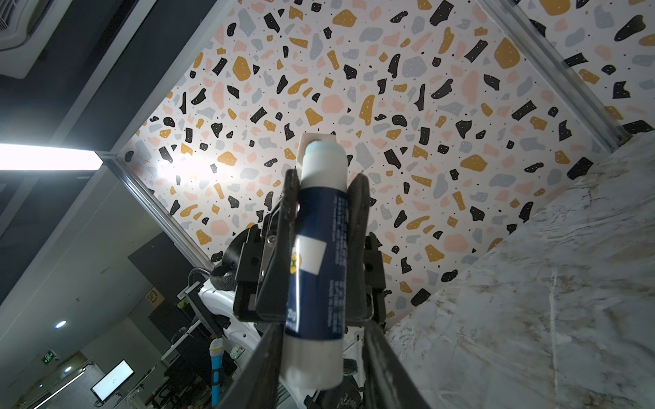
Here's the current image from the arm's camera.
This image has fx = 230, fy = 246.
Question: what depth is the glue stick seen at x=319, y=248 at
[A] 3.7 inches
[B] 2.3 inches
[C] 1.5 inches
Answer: [A]

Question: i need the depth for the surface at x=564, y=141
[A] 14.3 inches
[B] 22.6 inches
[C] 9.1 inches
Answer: [B]

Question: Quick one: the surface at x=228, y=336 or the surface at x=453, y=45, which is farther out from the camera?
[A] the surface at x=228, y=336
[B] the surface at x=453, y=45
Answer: [B]

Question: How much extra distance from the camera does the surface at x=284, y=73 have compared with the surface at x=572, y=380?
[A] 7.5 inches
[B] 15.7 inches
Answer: [B]

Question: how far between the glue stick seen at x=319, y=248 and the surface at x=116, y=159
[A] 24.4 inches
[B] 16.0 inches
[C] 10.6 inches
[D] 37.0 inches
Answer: [D]

